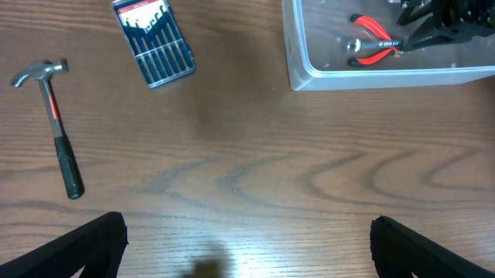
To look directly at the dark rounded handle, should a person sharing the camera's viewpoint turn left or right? left
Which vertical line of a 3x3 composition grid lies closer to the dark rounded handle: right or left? left
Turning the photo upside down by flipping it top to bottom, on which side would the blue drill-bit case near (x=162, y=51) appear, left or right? left
